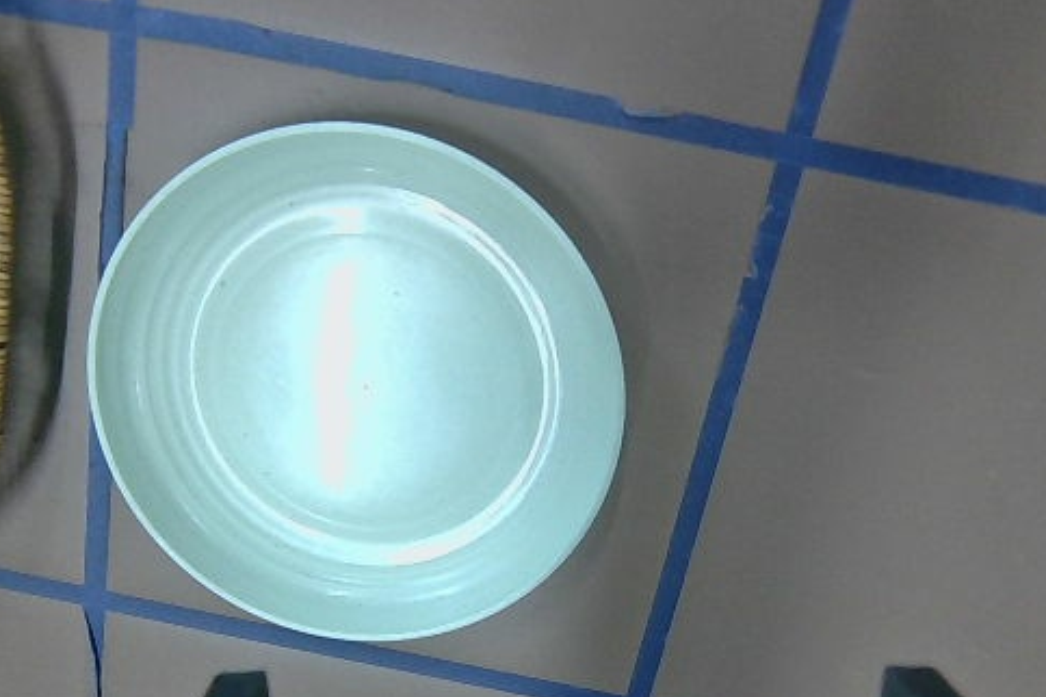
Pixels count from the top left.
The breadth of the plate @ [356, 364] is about 197 mm.
